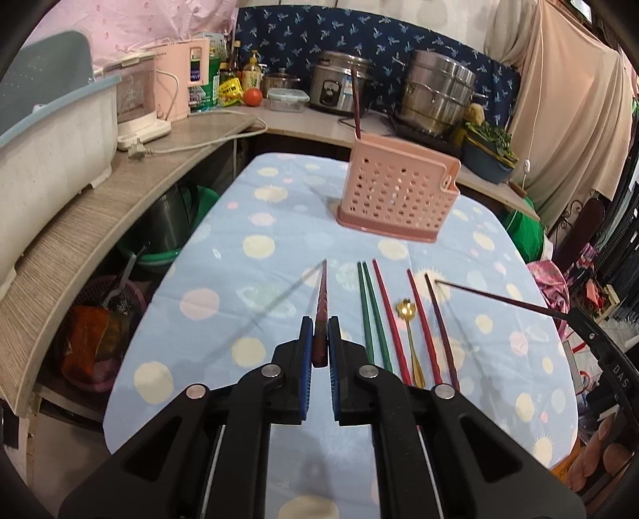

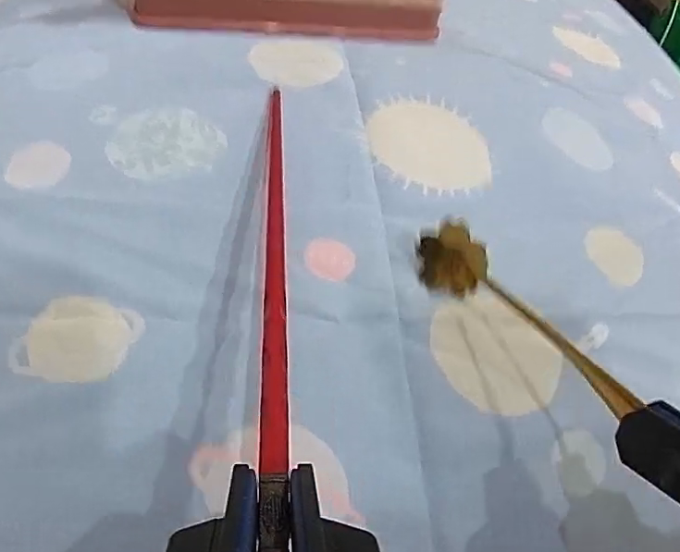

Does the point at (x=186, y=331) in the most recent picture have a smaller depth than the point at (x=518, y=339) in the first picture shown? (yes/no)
Yes.
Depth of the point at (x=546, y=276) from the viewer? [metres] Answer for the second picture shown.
0.23 m.
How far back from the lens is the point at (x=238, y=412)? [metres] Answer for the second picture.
0.17 m.
